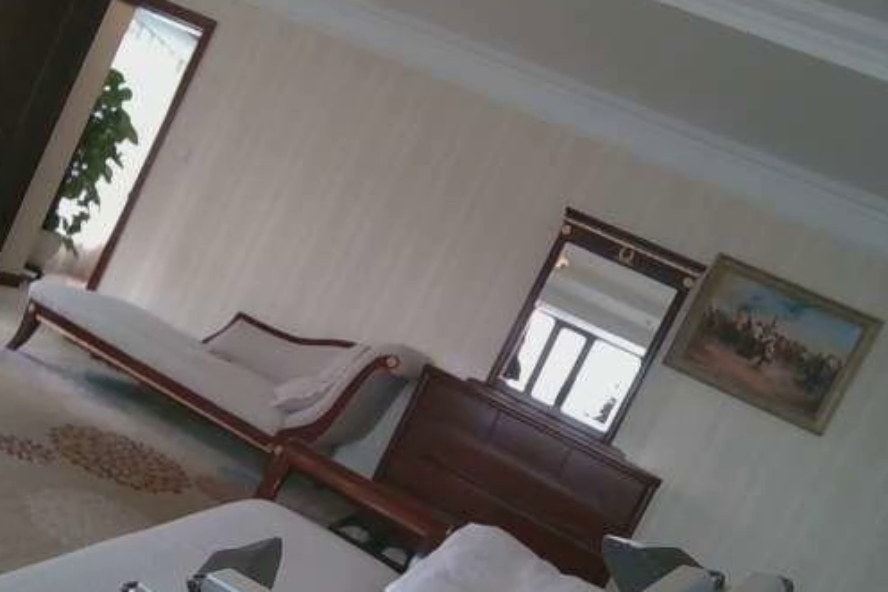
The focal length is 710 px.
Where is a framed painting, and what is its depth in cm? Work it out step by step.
Pixel: (758, 337)
Edge pixels: (691, 305), (851, 378)
Apparent size = √((851 − 691)² + (378 − 305)²) = 176 px
True size ≈ 78.5 cm
Distance from the camera = focal length × true size ÷ apparent size = 710 × 78.5 ÷ 176 = 316.7 cm
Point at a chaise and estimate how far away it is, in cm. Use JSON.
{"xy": [269, 367], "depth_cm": 371.6}
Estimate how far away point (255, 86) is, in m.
3.894
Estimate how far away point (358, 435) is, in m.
3.447
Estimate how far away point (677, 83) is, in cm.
305.6
